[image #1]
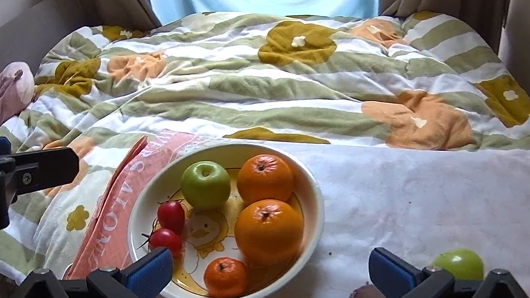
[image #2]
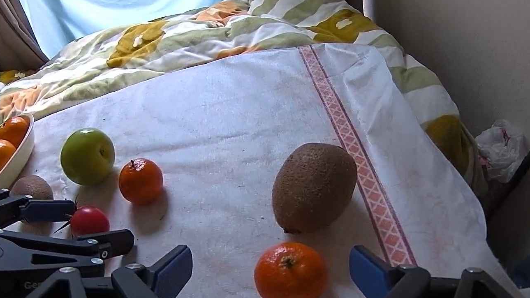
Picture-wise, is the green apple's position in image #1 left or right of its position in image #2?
right
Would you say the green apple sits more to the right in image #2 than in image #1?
no
